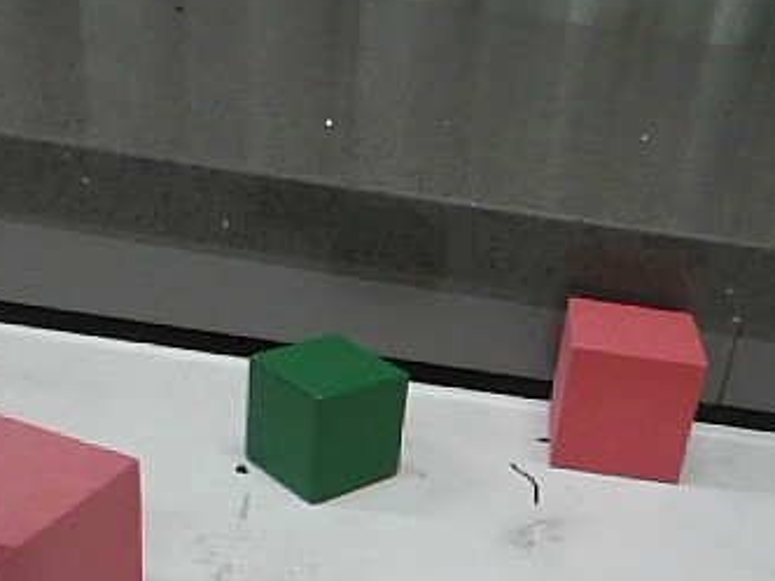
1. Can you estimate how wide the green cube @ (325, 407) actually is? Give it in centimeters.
about 6.3 centimeters
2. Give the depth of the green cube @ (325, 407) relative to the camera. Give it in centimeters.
about 44.3 centimeters
